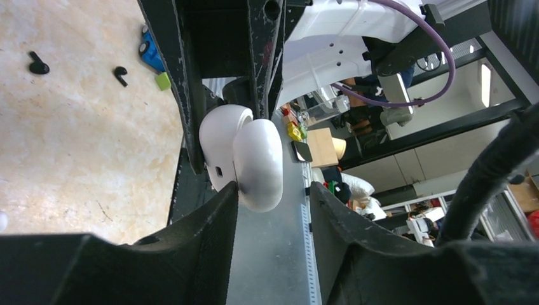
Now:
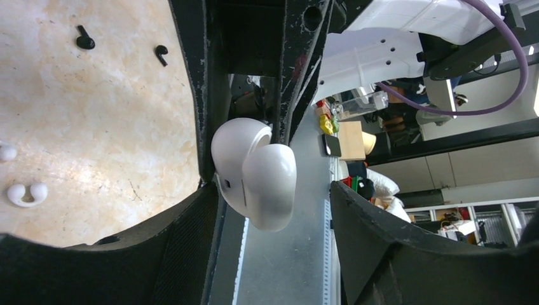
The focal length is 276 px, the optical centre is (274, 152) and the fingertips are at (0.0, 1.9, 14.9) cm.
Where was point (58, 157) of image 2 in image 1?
[17, 184]
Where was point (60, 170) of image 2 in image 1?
[21, 197]
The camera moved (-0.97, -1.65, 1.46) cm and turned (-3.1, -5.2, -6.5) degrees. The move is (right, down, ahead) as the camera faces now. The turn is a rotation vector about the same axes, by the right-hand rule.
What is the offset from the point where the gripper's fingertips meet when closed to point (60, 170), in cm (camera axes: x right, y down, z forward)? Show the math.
In image 1: (21, 197)
Lens distortion: small
Without the rotation = (21, 197) rotated by (3.1, 5.2, 6.5) degrees = (62, 154)
Disparity in y = 154 − 170 = -16 px
Pixels from centre = 154 − 152 = 2 px
Depth = (focal length × move down − pixels from centre × move ahead) ÷ disparity = (276 × (-1.65) − 2 × 1.46) ÷ (-16) = (-455.4 − 2.92) ÷ (-16) = -458.32 ÷ (-16) = 28.6 cm
Right of the camera ≈ -22.5 cm
Down from the camera ≈ 1.9 cm
From the fingertips = (right, down, depth) − fingertips = (-22.5, 1.9, 28.6) − (0.0, 1.9, 14.9) = (-22.5, 0.0, 13.7) cm
Would the fingertips close on that exact spot? no
